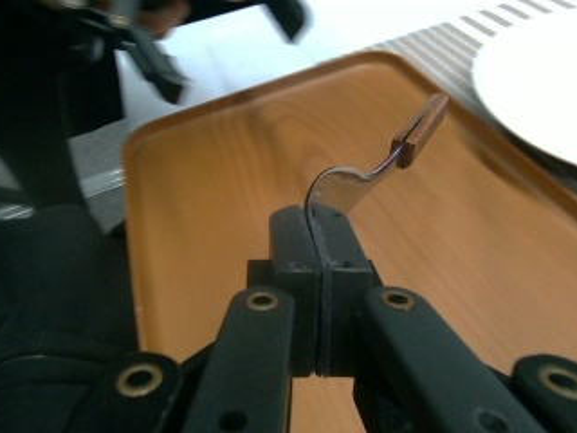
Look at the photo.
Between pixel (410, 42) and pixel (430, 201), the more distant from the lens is pixel (410, 42).
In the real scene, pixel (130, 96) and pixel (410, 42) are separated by 29 centimetres, point to point.
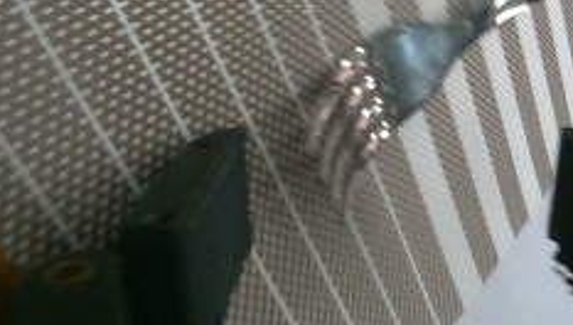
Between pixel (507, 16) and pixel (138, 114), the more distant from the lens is pixel (507, 16).
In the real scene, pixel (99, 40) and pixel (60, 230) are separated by 3 centimetres, point to point.
